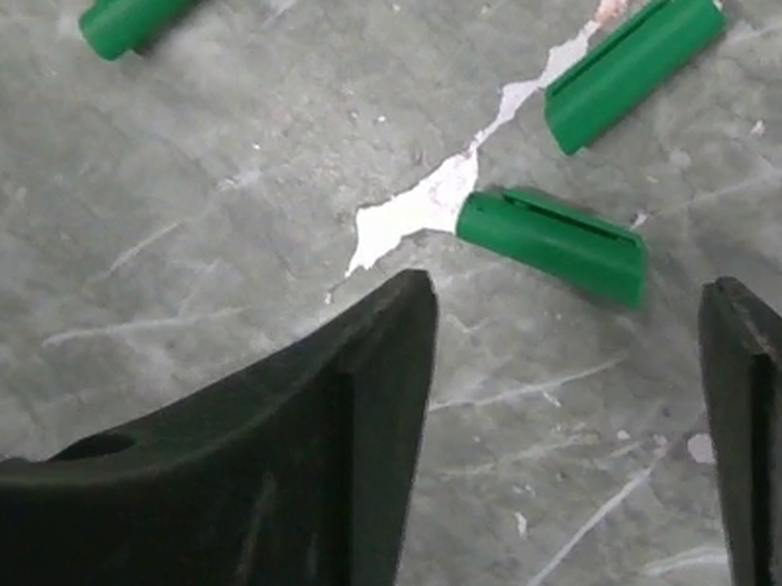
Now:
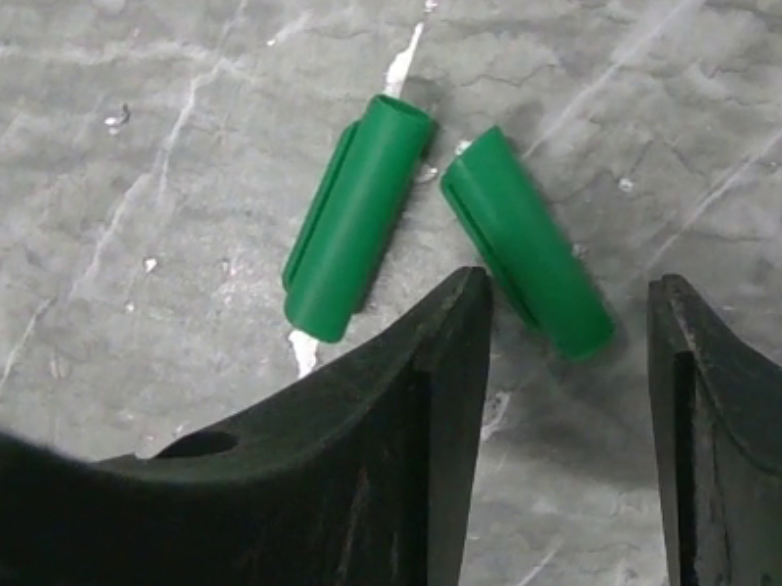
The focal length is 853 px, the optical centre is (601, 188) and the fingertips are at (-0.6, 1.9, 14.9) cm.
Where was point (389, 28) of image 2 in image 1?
out of view
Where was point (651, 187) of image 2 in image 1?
out of view
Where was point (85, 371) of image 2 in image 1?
[336, 39]
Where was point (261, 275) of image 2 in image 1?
[510, 29]
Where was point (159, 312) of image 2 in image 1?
[416, 21]
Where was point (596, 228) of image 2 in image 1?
out of view
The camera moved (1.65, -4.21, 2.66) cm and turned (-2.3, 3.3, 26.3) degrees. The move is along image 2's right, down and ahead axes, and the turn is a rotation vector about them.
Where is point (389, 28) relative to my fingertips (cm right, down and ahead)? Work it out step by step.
Match in image 1: out of view, so can't triangulate
Depth by eye ≈ 14.5 cm
Right of the camera = (x − centre x) × depth ÷ focal length = (389 − 601) × 14.5 ÷ 853 = -3.6 cm
Down from the camera = (y − centre y) × depth ÷ focal length = (28 − 188) × 14.5 ÷ 853 = -2.7 cm
From the fingertips = (right, down, depth) − fingertips = (-3.6, -2.7, 14.5) − (-0.6, 1.9, 14.9) = (-3.0, -4.6, -0.4) cm
Between the fingers? no
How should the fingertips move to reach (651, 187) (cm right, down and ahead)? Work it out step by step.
Match in image 1: out of view, so can't triangulate
Depth by eye ≈ 15.0 cm
Right of the camera = (x − centre x) × depth ÷ focal length = (651 − 601) × 15.0 ÷ 853 = 0.9 cm
Down from the camera = (y − centre y) × depth ÷ focal length = (187 − 188) × 15.0 ÷ 853 = 0.0 cm
From the fingertips = (right, down, depth) − fingertips = (0.9, 0.0, 15.0) − (-0.6, 1.9, 14.9) = (1.5, -1.9, 0.1) cm
Between the fingers? maybe
